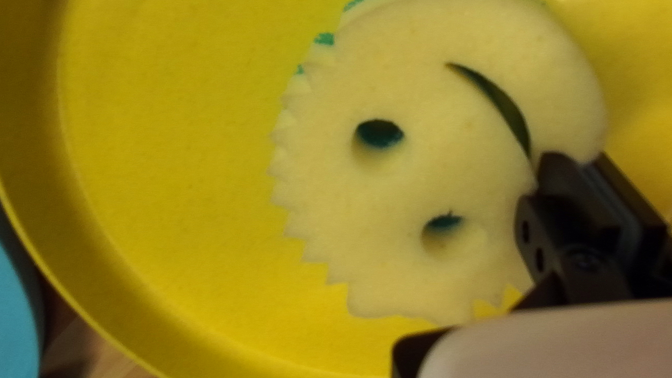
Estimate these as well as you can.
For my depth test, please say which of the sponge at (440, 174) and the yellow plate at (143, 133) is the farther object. The yellow plate
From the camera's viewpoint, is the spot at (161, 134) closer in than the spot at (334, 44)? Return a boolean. False
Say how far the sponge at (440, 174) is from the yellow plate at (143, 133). 10.8 cm
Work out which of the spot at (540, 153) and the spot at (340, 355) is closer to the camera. The spot at (540, 153)
